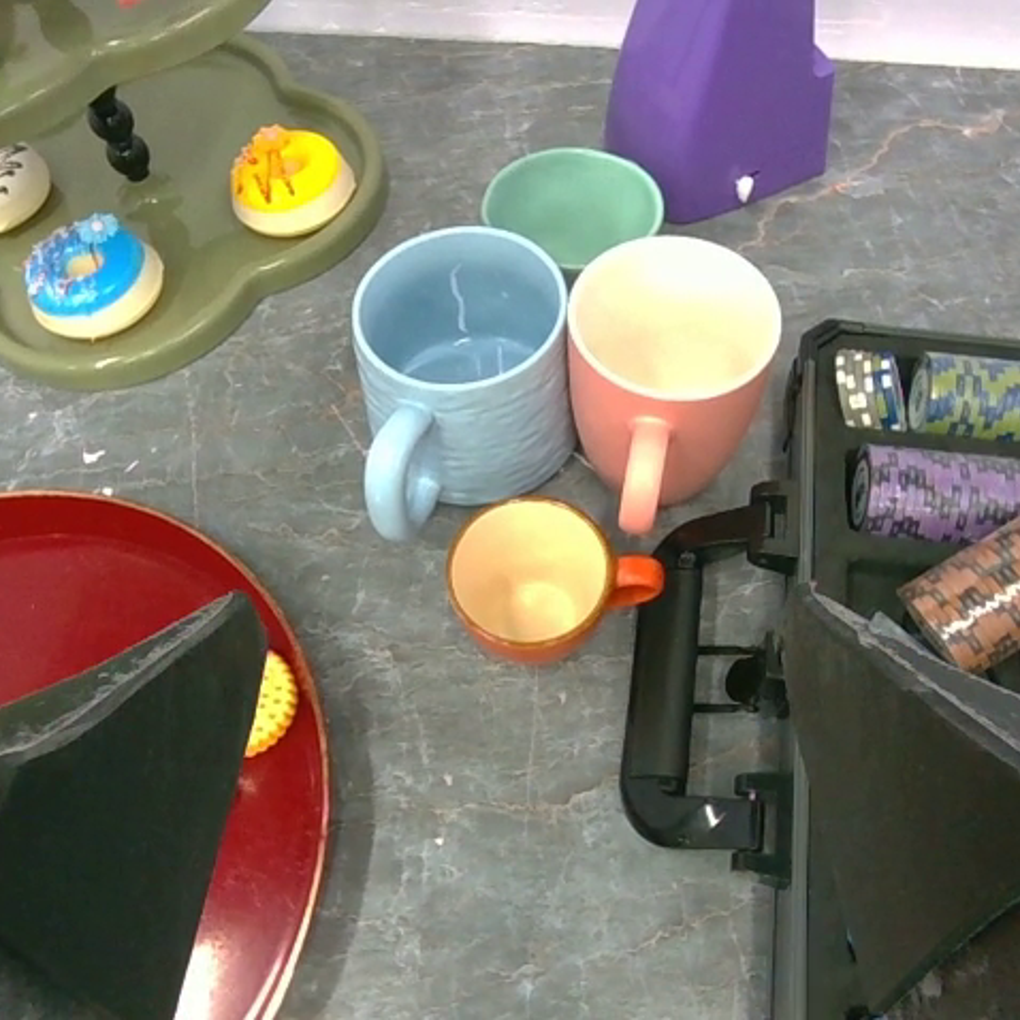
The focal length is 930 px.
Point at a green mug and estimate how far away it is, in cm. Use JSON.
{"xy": [568, 197], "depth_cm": 47.9}
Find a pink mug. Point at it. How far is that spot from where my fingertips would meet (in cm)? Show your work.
Where the fingertips would meet: pixel (519, 615), depth ~ 15.0 cm
Pink mug: pixel (675, 316), depth ~ 37.9 cm
Ahead = object depth - fingertip depth = 37.9 - 15.0 = 22.9 cm
Right of the fingertips ~ 6.2 cm
Down from the fingertips ~ -9.7 cm
Distance = sqrt(ahead**2 + right**2 + down**2) = sqrt(22.9**2 + 6.2**2 + (-9.7)**2) = 25.6 cm
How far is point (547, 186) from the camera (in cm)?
47.4
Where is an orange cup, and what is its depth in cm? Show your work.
Pixel: (536, 572)
Edge pixels: (465, 622), (602, 531)
Span in the image = sqrt((602 - 465)**2 + (622 - 531)**2) = 164 px
Real span ~ 6.4 cm
Depth = focal length * real span / span in the image = 930 * 6.4 / 164 = 36.3 cm
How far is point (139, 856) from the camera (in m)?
0.10
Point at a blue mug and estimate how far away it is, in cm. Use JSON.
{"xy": [461, 293], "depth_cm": 42.5}
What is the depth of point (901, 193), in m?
0.53
